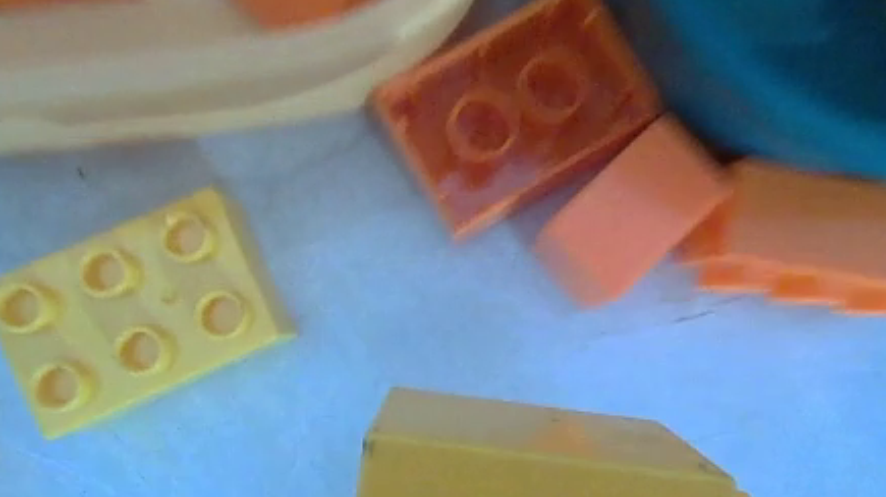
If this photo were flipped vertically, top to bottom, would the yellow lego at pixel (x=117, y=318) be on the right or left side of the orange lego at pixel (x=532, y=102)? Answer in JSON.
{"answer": "left"}
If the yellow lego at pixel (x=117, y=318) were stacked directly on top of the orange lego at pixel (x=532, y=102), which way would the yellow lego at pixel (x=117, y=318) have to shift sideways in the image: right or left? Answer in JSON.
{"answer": "right"}
